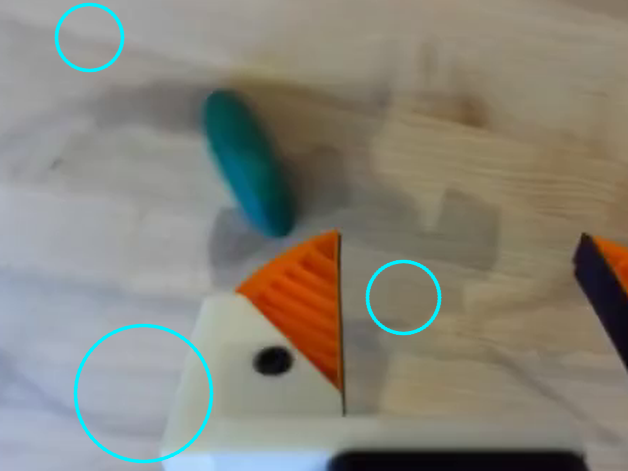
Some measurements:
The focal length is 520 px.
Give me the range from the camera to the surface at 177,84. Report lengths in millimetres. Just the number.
300
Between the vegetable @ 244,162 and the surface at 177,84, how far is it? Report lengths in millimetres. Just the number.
65
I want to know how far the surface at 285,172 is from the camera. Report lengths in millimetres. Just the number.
317
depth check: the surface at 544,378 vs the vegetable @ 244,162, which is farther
surface at 544,378
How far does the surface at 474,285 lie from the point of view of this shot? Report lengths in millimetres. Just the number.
347
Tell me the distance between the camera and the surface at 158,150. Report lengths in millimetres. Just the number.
304
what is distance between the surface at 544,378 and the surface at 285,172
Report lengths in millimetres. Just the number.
239
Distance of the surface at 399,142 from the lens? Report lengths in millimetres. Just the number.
324
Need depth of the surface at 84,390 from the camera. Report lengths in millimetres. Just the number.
321
